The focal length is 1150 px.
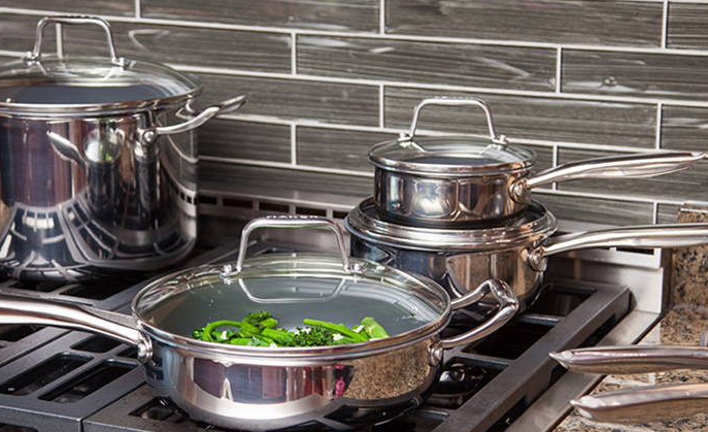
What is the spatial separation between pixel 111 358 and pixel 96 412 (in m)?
0.15

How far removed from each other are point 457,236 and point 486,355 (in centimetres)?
15

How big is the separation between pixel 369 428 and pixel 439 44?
0.62 metres

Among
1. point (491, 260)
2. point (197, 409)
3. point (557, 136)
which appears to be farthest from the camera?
point (557, 136)

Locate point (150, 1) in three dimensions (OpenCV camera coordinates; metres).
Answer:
(-0.28, -0.30, 1.61)

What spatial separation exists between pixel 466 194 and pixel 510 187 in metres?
0.05

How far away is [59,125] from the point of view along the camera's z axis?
1264 mm

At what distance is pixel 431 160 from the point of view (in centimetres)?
128

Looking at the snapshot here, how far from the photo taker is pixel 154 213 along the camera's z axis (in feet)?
4.47

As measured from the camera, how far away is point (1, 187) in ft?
4.28

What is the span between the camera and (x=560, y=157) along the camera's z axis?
146 cm

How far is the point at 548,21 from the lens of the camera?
142cm

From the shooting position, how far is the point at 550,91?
144 cm

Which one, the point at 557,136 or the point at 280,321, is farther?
the point at 557,136

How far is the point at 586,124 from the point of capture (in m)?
1.44

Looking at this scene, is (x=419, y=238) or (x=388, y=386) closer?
(x=388, y=386)

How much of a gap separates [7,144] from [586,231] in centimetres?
66

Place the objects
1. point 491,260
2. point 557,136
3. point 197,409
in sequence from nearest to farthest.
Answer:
1. point 197,409
2. point 491,260
3. point 557,136

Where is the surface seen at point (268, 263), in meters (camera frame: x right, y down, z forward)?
(-0.09, 0.05, 1.17)

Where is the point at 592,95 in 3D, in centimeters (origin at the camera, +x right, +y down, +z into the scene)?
(29, -15, 142)

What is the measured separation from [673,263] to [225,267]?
1.91 feet

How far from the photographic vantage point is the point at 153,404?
1.04 m

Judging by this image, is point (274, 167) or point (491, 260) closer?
point (491, 260)
